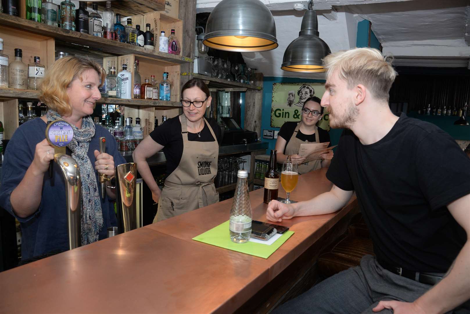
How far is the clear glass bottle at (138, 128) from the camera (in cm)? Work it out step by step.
Opposite edges: (138, 117), (138, 140)
Physical size ≈ 24.6 cm
Size in pixels = 140 − 117 = 23 px
Focal length ≈ 330 px
Distance from the camera = focal length × physical size / size in pixels = 330 × 24.6 / 23 = 353.0 cm
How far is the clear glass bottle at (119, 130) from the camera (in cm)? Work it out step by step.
Opposite edges: (118, 117), (118, 140)
Physical size ≈ 23.0 cm
Size in pixels = 140 − 117 = 23 px
Distance from the camera = focal length × physical size / size in pixels = 330 × 23.0 / 23 = 330.0 cm
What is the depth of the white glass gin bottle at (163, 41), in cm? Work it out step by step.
Opposite edges: (164, 31), (163, 52)
Physical size ≈ 23.4 cm
Size in pixels = √((164 − 163)² + (52 − 31)²) = 21 px
Distance from the camera = focal length × physical size / size in pixels = 330 × 23.4 / 21 = 367.7 cm
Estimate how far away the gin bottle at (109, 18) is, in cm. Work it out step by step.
Opposite edges: (108, 1), (108, 39)
Physical size ≈ 36.2 cm
Size in pixels = 39 − 1 = 38 px
Distance from the camera = focal length × physical size / size in pixels = 330 × 36.2 / 38 = 314.4 cm
